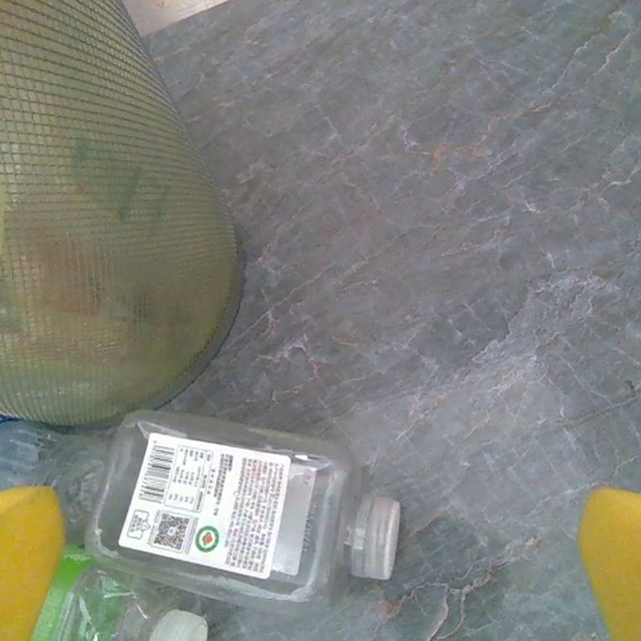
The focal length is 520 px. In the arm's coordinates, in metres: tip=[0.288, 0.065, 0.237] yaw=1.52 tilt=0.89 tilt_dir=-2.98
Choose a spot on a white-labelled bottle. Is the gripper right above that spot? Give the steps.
White-labelled bottle: pixel (250, 517)
Where the gripper would land: (417, 531)
Offset right in the image ≈ -0.079 m
Offset up in the image ≈ 0.006 m
Image right, in the arm's axes = (cos(yaw), sin(yaw)) = (cos(1.52), sin(1.52)) = (0.051, 0.999)
Image up, in the arm's axes = (-sin(yaw), cos(yaw)) = (-0.999, 0.051)
Move = offset right * image right + offset up * image up = -0.079 * (0.051, 0.999) + 0.006 * (-0.999, 0.051) = (-0.010, -0.079) m
Target = tip + move = (0.288, 0.065) + (-0.010, -0.079) = (0.278, -0.014) m
Length of the move = sqrt((-0.010)^2 + (-0.079)^2) = 0.080 m
Lined up (within 0.02 m)? 0.080 >= 0.02, so no
